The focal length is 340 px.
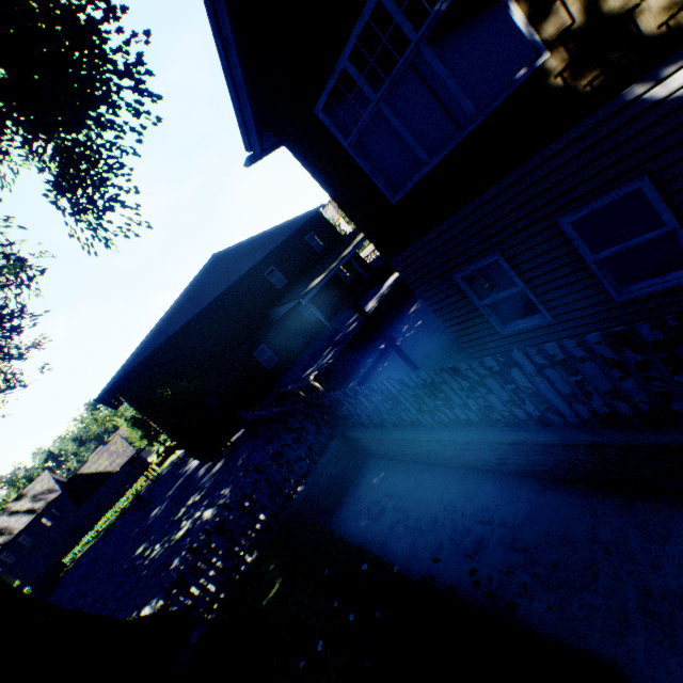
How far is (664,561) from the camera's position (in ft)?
11.2

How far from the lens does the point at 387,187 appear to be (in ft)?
20.1

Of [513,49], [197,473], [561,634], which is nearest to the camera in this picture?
[561,634]

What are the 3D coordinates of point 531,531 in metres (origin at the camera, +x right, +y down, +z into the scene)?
(2.55, 2.55, 4.56)

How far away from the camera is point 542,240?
5.18m

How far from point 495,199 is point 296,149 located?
3.87m

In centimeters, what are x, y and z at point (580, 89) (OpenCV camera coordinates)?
(266, -281, 381)

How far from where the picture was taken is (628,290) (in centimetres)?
500

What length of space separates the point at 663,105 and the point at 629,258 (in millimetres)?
4759

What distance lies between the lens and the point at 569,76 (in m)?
3.79

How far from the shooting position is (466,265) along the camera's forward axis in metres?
6.25

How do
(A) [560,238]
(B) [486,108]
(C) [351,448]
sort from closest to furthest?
1. (B) [486,108]
2. (A) [560,238]
3. (C) [351,448]

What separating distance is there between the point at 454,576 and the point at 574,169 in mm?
5754

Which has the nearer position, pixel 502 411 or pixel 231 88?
pixel 502 411

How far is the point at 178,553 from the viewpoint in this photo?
11.6 meters

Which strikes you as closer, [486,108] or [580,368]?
[486,108]

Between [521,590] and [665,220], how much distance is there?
4.82 metres

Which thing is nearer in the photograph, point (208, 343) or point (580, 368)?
point (580, 368)

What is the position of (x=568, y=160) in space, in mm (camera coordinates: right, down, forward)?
(2866, -2286, 4316)

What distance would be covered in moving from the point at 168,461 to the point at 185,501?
27172mm

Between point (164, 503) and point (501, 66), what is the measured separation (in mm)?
26644

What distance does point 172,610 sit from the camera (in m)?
7.51

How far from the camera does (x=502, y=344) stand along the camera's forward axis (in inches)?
279
